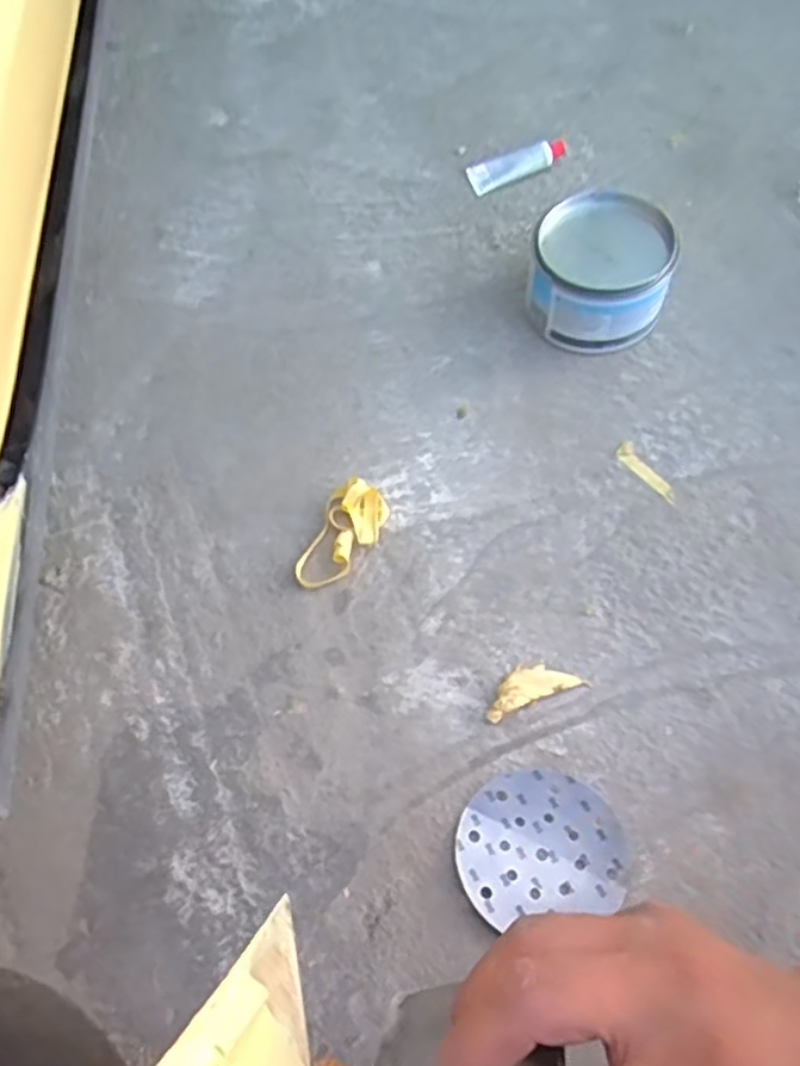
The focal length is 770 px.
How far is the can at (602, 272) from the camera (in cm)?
84.8
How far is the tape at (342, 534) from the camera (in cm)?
77.0
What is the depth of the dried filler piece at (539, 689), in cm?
70.4
